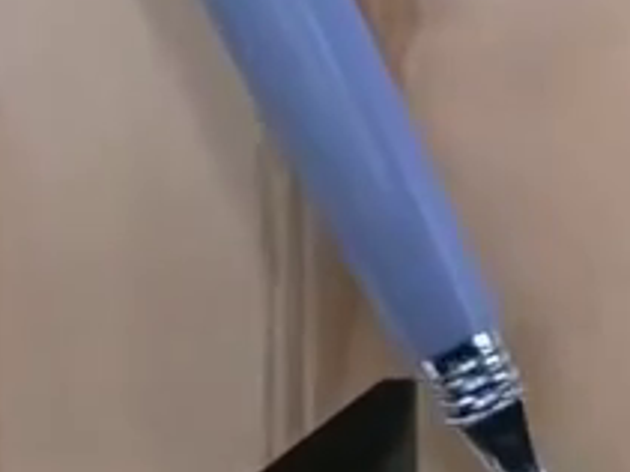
1. How far is the purple-handled spoon at (323, 132) from where the picture was taken? Give it in cm. Format: JSON
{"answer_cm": 11.1}
2. how far away is the spot at pixel (547, 43) from the camera in this shot
Give it in cm. Format: JSON
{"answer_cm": 11.6}
3. I'd like the distance from the camera to the spot at pixel (610, 410). Give it in cm. Format: JSON
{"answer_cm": 11.6}
4. How far away does the spot at pixel (150, 470) sit from the point where this was shot? Give it in cm. Format: JSON
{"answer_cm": 12.8}
5. If I'm looking through this camera, how far away is the spot at pixel (425, 177)? Give it in cm. Format: JSON
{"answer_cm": 11.2}
6. What's the as-the-crow-flies distance from the spot at pixel (547, 43) to the purple-handled spoon at (323, 132)? Give it in cm. Format: JSON
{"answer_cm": 3.0}
